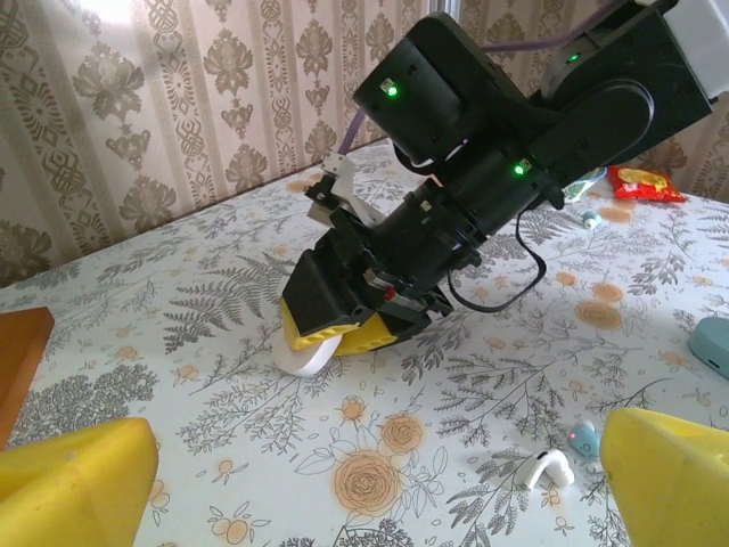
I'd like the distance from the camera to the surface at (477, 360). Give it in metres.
Approximately 0.352 metres.
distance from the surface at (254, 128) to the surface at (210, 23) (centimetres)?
Roughly 13.4 centimetres in a straight line.
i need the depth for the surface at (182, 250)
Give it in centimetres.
Depth: 48.6 centimetres.
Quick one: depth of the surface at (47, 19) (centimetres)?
The surface at (47, 19) sits about 39.4 centimetres away.
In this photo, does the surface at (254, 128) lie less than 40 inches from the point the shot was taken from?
yes
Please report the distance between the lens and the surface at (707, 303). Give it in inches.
Around 16.2 inches.
